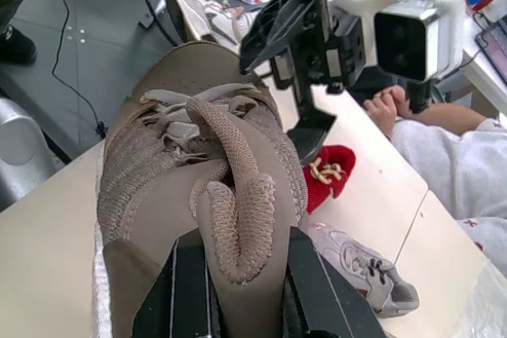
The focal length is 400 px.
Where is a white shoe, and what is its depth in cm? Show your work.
Pixel: (373, 273)
Endpoints: (324, 224), (406, 312)
Apparent size = sqrt((406 - 324)^2 + (312 - 224)^2) = 120 px
Actual size ≈ 13.8 cm
Depth = focal length * actual size / apparent size = 400 * 13.8 / 120 = 46.0 cm
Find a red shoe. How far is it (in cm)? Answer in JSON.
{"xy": [326, 175], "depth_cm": 47.6}
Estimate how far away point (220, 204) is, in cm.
7.9
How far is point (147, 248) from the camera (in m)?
0.11
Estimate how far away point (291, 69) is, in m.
0.28
